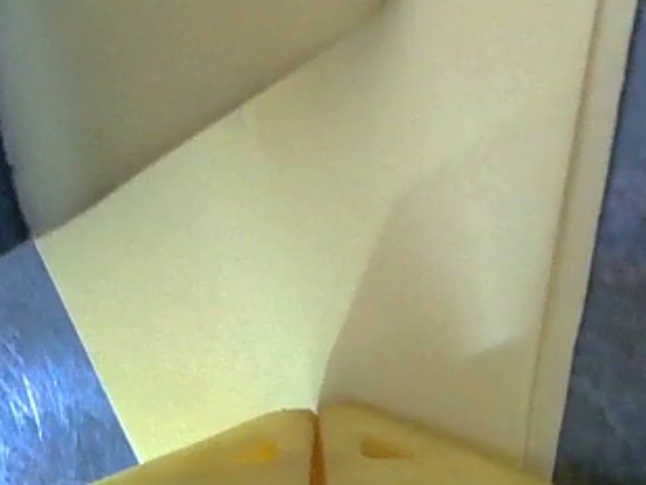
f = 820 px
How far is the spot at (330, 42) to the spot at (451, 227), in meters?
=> 0.022 m
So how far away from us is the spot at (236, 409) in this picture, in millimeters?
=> 107 mm
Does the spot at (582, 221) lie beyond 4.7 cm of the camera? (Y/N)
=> Y
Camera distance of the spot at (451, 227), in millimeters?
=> 79 mm
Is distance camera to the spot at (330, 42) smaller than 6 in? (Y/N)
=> Y
